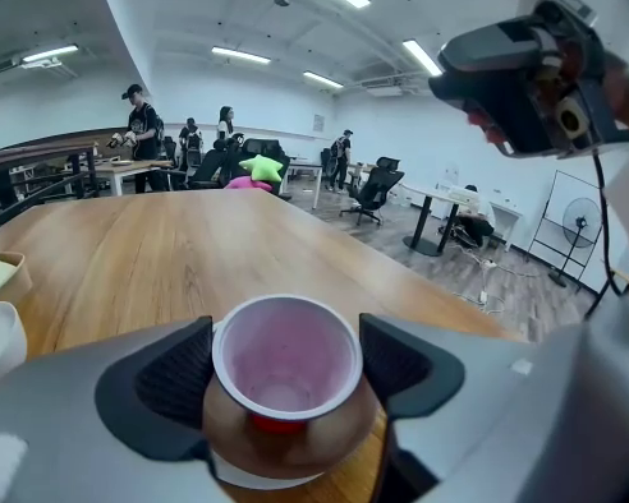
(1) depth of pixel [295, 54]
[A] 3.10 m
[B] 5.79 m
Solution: A
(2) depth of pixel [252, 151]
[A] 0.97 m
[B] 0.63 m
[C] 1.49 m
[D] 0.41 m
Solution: C
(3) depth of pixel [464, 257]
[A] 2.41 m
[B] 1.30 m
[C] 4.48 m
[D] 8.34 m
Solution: A
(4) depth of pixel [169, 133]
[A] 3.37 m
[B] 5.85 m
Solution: A
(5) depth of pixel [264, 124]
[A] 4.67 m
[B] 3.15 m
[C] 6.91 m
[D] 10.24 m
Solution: A
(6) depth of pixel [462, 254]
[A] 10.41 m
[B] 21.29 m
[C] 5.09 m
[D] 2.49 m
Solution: D
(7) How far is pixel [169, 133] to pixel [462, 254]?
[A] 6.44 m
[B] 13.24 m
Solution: A
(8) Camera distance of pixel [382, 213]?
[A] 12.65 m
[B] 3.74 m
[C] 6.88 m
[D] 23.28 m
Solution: B
